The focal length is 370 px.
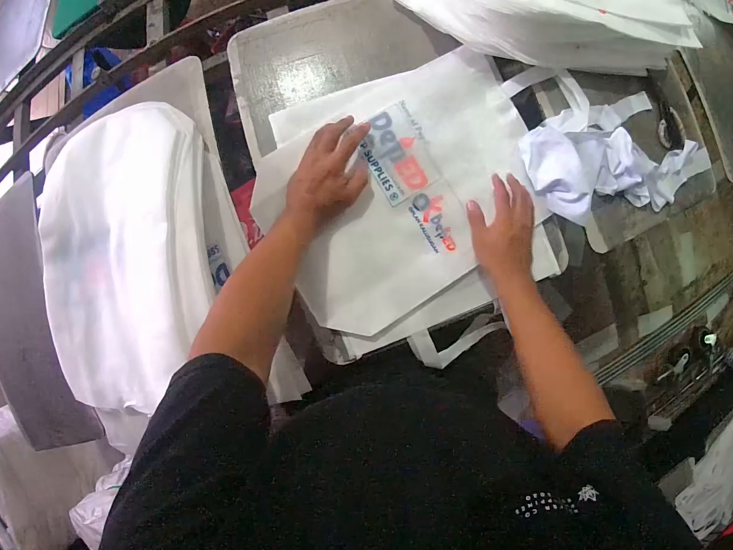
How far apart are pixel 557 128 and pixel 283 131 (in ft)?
1.372

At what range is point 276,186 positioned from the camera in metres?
0.491

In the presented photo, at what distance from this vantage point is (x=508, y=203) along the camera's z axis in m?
0.450

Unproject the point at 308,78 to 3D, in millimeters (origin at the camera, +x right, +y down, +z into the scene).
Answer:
(-97, -289, 495)

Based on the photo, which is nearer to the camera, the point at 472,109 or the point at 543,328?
the point at 543,328

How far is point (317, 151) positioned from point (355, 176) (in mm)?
64

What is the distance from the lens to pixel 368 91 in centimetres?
49.0

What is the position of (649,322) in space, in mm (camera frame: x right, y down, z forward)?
(1287, 253, 1331)

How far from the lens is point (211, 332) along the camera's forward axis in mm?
303

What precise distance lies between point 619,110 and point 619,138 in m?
0.068

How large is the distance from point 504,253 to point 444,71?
285 mm

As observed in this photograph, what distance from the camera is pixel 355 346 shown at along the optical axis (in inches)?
20.64

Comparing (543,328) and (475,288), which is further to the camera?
(475,288)

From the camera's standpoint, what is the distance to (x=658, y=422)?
4.248 ft

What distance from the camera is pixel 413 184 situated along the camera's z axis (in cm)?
50.2

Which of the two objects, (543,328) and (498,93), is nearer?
(543,328)

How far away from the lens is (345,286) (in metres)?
0.505

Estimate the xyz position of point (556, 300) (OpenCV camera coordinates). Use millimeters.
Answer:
(726, 108, 1291)

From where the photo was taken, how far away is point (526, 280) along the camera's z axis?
42.1 centimetres

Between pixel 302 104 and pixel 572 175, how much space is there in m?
0.410

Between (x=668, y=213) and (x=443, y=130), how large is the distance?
0.466 metres
